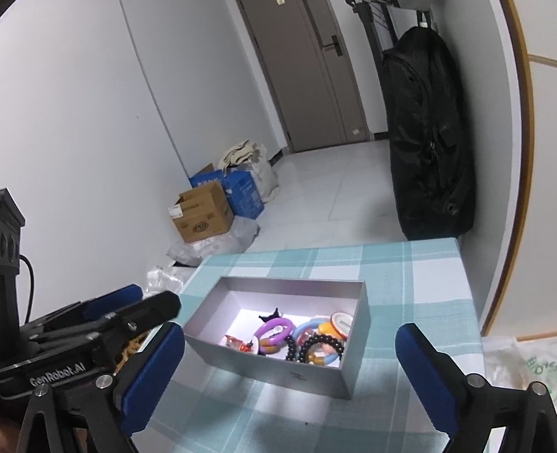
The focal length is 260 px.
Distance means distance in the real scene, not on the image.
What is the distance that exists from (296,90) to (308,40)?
533mm

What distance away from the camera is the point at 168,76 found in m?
1.310

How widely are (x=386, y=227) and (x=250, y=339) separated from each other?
0.989 metres

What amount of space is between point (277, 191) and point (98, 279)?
1.301m

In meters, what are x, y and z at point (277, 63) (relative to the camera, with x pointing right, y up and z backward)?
(-0.027, 1.611, -2.198)

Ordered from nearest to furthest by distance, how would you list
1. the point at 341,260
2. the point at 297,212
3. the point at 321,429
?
the point at 321,429, the point at 341,260, the point at 297,212

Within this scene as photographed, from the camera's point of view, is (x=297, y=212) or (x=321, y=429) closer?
(x=321, y=429)

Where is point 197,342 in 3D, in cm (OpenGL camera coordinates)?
(-8.6, -11.7, -24.1)

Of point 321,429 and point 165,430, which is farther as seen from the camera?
point 165,430

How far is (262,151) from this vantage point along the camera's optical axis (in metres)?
1.721

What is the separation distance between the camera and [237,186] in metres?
1.438

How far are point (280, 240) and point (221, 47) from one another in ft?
5.779

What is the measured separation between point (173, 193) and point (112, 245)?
46.8 cm

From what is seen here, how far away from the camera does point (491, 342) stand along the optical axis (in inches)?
14.36

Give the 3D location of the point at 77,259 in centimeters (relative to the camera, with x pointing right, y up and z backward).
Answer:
(-83.0, -11.2, -83.1)

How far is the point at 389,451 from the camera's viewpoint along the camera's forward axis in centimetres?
13.3

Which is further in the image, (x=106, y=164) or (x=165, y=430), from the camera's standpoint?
(x=106, y=164)

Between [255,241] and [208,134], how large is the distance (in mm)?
855

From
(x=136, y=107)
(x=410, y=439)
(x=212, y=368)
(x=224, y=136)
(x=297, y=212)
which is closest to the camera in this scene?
(x=410, y=439)

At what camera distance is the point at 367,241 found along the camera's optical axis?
42.30 inches

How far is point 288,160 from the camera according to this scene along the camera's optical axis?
2.511 metres

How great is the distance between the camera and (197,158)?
5.098 ft

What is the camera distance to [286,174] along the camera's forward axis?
7.083 ft
